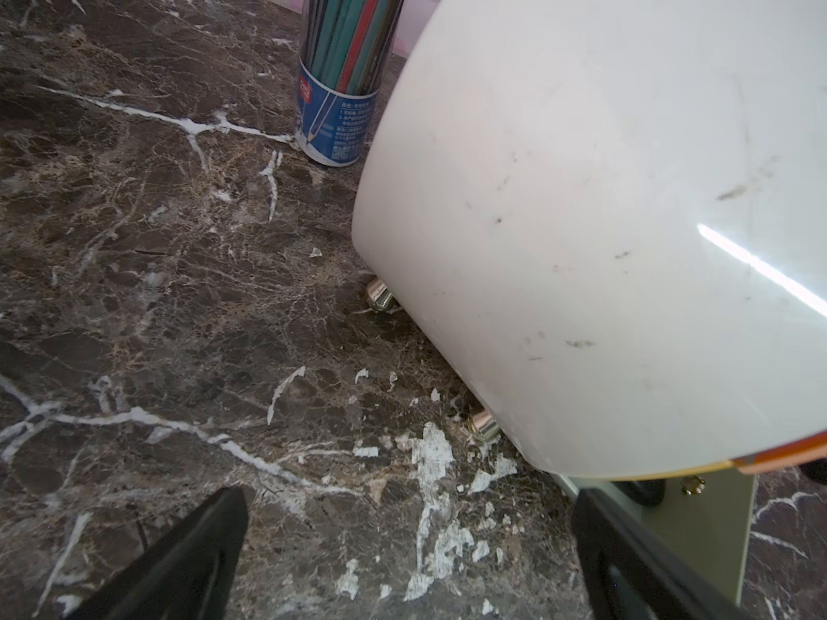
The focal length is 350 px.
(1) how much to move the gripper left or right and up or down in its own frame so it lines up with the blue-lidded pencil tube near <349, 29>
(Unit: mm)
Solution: Aligning the claw with the blue-lidded pencil tube near <349, 29> in the gripper frame takes 39 mm left and 139 mm up.
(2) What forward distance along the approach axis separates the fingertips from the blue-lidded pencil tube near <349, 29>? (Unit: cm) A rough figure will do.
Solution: 22 cm.
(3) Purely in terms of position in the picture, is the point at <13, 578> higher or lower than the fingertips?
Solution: In the picture, the point at <13, 578> appears lower than the fingertips.
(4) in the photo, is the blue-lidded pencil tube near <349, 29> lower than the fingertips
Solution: No.
